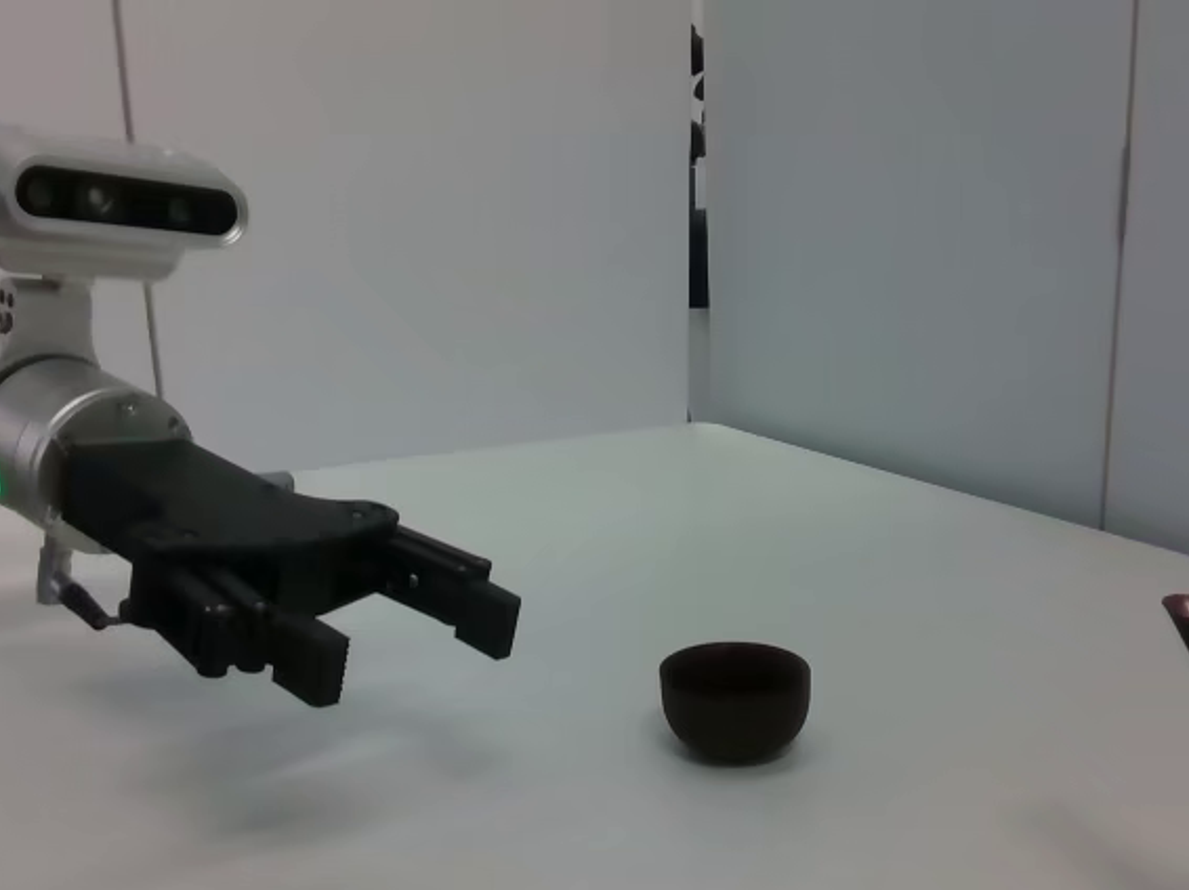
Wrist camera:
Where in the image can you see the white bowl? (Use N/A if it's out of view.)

N/A

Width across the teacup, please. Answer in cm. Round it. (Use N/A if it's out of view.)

About 5 cm.

